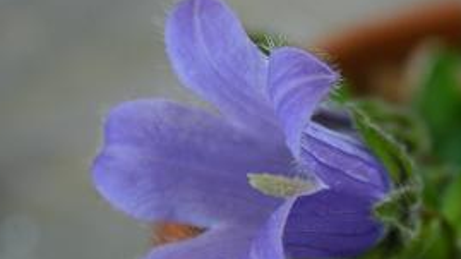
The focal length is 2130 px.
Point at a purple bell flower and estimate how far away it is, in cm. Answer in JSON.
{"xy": [235, 170], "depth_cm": 22.5}
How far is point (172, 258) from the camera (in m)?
0.215
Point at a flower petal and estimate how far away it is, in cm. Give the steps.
Location: (182, 165)
Edges: (103, 148), (290, 172)
Size in pixels = sqrt((290 - 103)**2 + (172 - 148)**2) = 189 px
Physical size ~ 2.0 cm
Depth = focal length * physical size / size in pixels = 2130 * 2.0 / 189 = 22.5 cm
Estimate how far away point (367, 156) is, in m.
0.231
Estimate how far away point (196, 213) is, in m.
0.223
